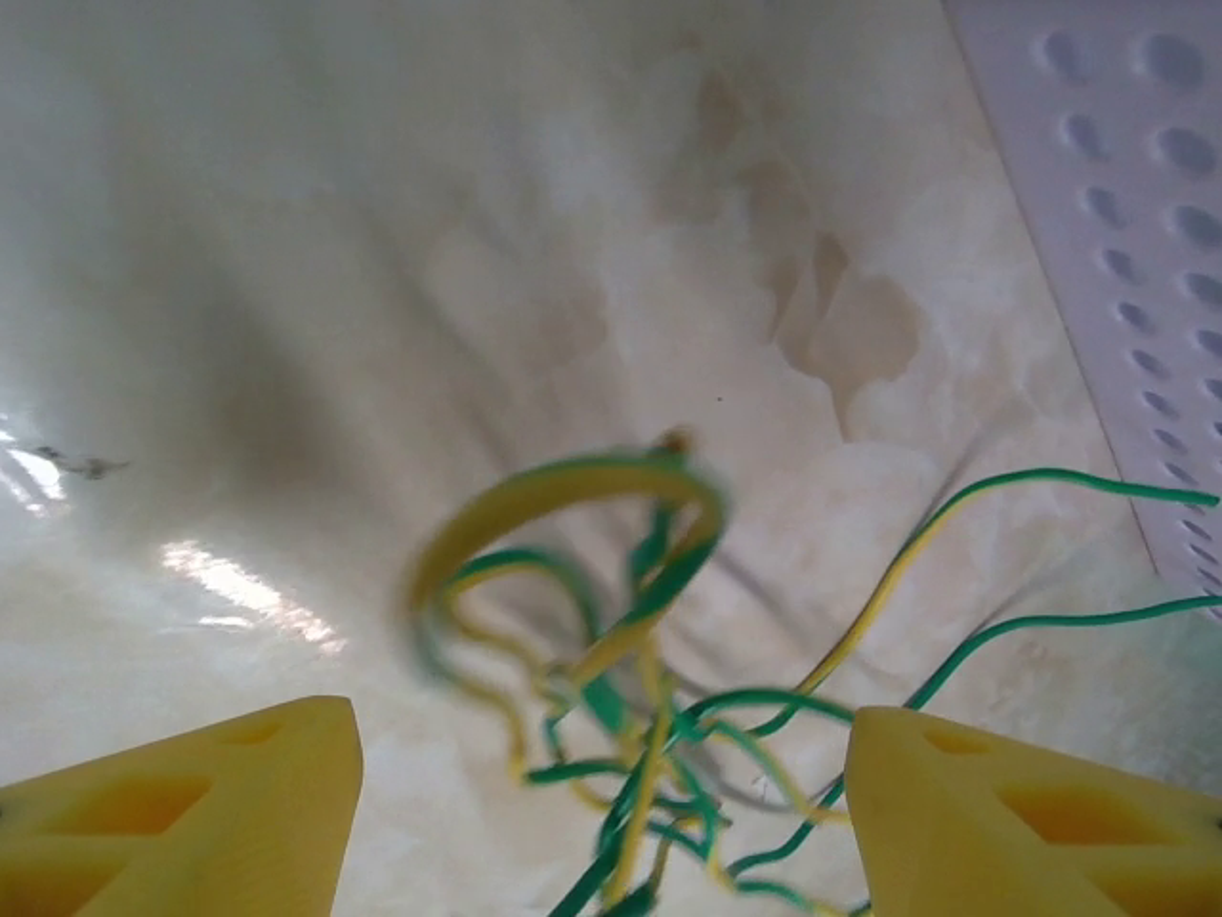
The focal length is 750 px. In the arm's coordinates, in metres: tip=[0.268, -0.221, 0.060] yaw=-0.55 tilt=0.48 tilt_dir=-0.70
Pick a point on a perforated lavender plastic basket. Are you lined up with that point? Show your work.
Perforated lavender plastic basket: pixel (1100, 90)
Spot straight below the gripper: (481, 542)
Gap right in the picture ≈ 0.087 m
Gap up in the picture ≈ 0.070 m
Picture right, in the arm's axes = (cos(yaw), sin(yaw)) = (cos(-0.55), sin(-0.55)) = (0.853, -0.523)
Picture up, in the arm's axes = (-sin(yaw), cos(yaw)) = (0.523, 0.853)
Move = gap right · picture right + gap up · picture up = 0.087 · (0.853, -0.523) + 0.070 · (0.523, 0.853) = (0.111, 0.014) m
Goal = tip + move = (0.268, -0.221) + (0.111, 0.014) = (0.379, -0.207) m
Length of the move = √(0.111² + 0.014²) = 0.112 m
Lined up (within 0.02 m)? 0.112 ≥ 0.02, so no
